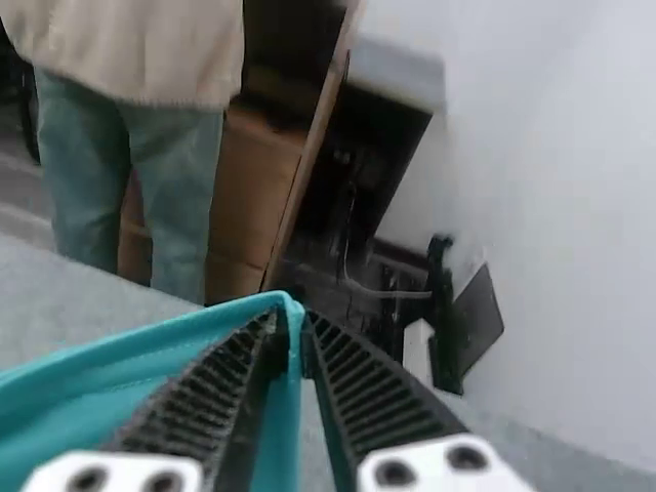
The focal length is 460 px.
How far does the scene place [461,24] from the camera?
1288mm

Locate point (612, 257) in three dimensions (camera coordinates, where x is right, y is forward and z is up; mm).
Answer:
(481, 777, -29)

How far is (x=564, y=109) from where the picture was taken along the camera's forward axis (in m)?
1.069

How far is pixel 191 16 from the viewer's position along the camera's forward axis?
26.46 inches

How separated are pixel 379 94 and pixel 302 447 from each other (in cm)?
109.7

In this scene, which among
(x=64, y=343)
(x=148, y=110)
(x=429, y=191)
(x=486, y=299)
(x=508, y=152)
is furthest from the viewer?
(x=429, y=191)

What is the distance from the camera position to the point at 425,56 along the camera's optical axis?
53.78 inches

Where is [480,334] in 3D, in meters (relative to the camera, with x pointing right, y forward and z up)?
(0.374, 1.109, -0.223)

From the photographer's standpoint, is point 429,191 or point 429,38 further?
point 429,191

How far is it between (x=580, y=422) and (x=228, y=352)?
0.796 meters

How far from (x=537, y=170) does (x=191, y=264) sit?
82.9 centimetres

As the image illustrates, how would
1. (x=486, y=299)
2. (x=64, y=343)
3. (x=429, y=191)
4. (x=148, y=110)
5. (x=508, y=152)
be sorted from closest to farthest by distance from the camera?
(x=64, y=343) → (x=148, y=110) → (x=486, y=299) → (x=508, y=152) → (x=429, y=191)

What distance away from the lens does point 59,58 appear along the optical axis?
692mm

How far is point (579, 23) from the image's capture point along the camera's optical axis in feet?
3.764

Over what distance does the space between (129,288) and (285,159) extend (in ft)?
2.246

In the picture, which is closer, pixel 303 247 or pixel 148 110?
pixel 148 110

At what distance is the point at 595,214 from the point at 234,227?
0.827 meters

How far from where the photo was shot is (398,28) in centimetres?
134.3

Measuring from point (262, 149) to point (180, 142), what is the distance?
0.291 m

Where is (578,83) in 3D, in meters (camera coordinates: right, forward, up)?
(0.572, 1.044, 0.351)

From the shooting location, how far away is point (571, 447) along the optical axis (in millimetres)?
485

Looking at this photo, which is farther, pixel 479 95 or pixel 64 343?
pixel 479 95

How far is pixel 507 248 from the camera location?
3.691ft
